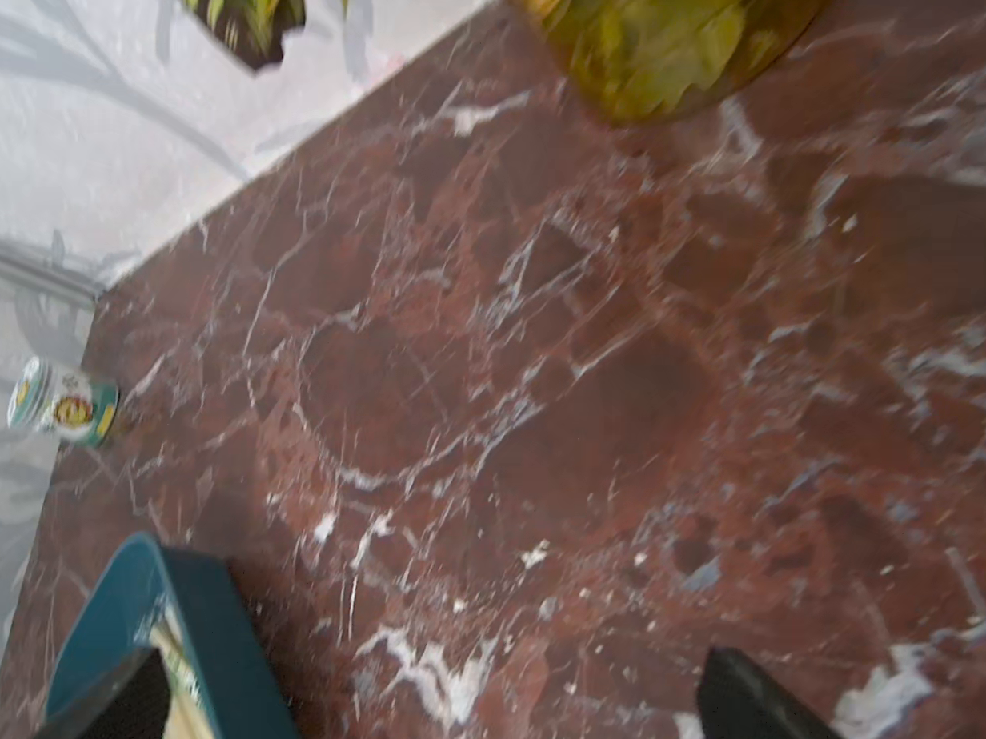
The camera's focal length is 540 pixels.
**The box at (251, 676), left or right of the fingertips, and how much? Round it.**
Left 0.11m.

